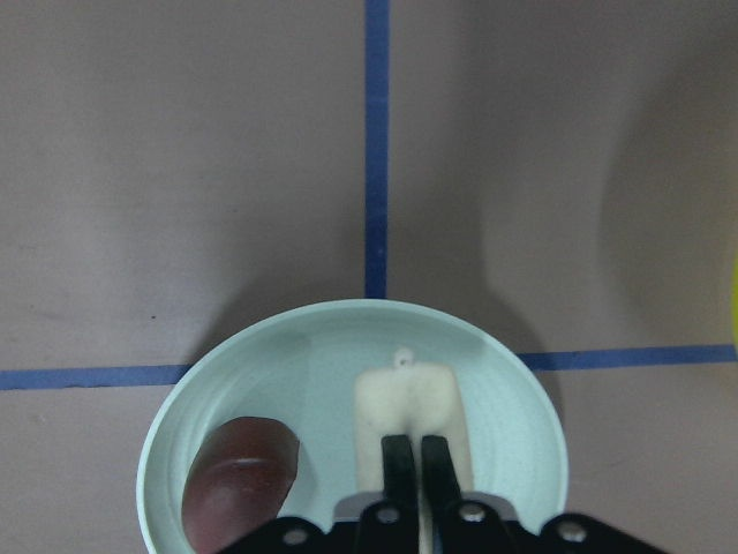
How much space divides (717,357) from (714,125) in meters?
0.12

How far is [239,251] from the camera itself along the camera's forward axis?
0.24 m

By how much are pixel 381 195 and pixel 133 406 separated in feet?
0.52

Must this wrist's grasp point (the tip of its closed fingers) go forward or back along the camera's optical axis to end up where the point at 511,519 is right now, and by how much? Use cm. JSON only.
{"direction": "back", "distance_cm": 4.2}

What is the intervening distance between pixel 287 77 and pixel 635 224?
172 millimetres

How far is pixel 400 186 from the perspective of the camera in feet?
0.78

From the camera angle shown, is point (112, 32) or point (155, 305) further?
point (155, 305)

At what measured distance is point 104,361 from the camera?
0.25 m

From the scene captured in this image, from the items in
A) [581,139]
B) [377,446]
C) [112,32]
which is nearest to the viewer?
[377,446]

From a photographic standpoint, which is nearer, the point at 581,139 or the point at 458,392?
the point at 458,392

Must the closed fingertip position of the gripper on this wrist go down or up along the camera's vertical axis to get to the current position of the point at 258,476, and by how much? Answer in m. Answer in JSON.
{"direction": "down", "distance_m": 0.029}

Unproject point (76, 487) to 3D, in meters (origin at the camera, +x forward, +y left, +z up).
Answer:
(0.269, 0.150, -0.107)

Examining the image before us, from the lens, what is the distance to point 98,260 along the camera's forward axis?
0.779ft

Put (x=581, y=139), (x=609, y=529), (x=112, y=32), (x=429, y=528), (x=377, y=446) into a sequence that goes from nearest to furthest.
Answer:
(x=609, y=529), (x=429, y=528), (x=377, y=446), (x=112, y=32), (x=581, y=139)

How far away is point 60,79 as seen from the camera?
0.21 metres

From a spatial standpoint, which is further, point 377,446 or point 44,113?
point 44,113

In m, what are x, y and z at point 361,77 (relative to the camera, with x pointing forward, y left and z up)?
(0.224, 0.005, 0.083)

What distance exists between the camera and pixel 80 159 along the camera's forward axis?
0.737ft

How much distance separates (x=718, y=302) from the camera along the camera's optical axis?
26.7 centimetres

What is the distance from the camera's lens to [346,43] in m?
0.22

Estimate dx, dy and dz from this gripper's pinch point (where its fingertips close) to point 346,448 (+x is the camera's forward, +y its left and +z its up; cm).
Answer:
(10.9, 2.6, -2.9)

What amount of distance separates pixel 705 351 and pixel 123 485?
305 mm

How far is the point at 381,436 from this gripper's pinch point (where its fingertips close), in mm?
14

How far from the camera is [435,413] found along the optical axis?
16.6 centimetres

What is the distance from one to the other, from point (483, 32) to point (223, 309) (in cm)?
16.7

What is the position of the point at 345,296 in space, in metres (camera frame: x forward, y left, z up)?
(0.251, 0.014, -0.009)

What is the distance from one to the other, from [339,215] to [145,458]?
13.9 cm
